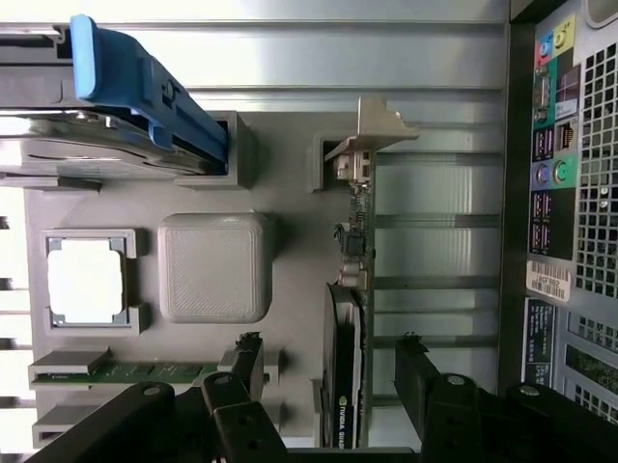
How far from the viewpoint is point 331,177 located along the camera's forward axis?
0.216m

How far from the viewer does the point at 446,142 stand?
0.772 ft

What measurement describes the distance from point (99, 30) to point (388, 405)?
0.823 ft

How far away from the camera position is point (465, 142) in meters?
0.235

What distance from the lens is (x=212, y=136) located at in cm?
17.0

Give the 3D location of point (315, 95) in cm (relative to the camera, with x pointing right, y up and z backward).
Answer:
(0.5, 8.7, -23.4)

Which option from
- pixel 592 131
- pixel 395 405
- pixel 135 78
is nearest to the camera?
pixel 135 78

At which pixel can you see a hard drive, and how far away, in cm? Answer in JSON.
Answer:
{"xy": [97, 146], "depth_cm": 10.7}

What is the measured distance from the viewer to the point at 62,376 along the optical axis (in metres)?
0.217

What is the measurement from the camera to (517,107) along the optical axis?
21.8 centimetres

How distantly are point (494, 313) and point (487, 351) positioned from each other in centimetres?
2.5

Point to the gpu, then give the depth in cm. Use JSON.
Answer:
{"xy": [351, 280], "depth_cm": 16.9}

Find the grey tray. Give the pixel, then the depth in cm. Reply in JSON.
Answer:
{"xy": [290, 193], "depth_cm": 23.5}

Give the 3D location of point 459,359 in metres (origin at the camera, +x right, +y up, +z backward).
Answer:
(0.099, -0.080, -0.247)

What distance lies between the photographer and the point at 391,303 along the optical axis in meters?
0.245

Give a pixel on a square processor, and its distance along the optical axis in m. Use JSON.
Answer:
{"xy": [85, 280], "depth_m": 0.222}

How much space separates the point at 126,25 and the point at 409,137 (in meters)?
0.210

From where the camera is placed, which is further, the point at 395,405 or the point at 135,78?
the point at 395,405

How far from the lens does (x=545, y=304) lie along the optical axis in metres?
0.228

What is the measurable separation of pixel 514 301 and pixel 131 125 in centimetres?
22.5

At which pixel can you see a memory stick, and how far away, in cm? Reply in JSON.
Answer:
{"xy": [146, 371], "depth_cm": 22.6}

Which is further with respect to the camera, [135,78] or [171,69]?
[171,69]
